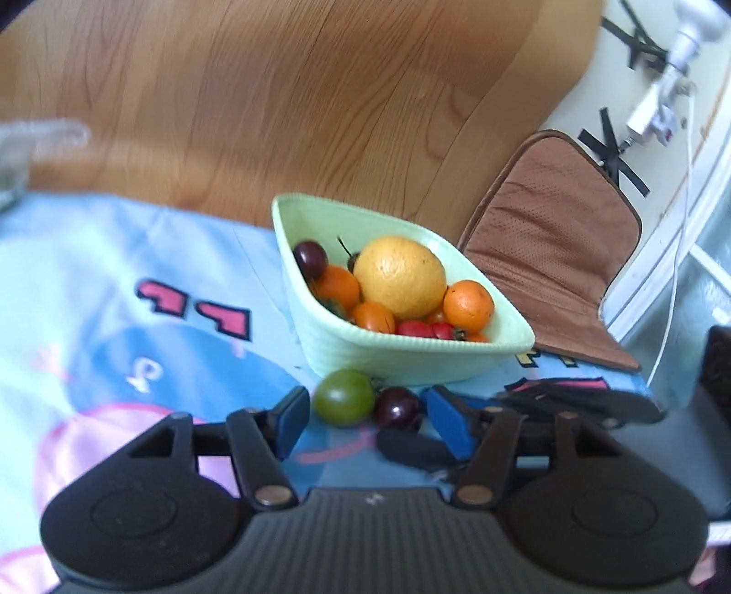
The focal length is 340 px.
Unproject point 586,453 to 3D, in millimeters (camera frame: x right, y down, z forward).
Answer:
(58, 38, 74)

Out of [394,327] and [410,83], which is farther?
[410,83]

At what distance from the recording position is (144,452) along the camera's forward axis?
2.80 inches

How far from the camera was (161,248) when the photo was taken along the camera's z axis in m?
0.21

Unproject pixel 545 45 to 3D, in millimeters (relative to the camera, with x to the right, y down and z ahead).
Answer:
(180, -282, 239)

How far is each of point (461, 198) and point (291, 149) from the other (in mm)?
208

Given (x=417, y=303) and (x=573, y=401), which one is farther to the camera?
(x=417, y=303)

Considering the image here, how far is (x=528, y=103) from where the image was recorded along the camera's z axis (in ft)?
0.98

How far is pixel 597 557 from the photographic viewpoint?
34 millimetres

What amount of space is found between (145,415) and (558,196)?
480mm

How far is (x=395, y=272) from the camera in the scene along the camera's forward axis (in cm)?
21.9

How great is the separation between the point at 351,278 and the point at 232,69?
0.756ft

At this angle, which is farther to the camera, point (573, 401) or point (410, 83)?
point (410, 83)

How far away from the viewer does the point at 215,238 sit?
0.25 metres

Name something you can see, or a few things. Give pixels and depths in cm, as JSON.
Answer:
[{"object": "green tomato", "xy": [344, 395], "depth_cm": 15.8}, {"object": "pale green bowl", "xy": [411, 361], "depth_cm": 17.1}, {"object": "brown seat cushion", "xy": [548, 256], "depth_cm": 45.8}, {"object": "big yellow citrus", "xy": [400, 277], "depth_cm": 21.9}, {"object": "dark cherry", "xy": [311, 259], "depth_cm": 19.3}]

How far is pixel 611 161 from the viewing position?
37.7 centimetres

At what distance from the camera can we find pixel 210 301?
198 millimetres

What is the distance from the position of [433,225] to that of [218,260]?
10.49 inches
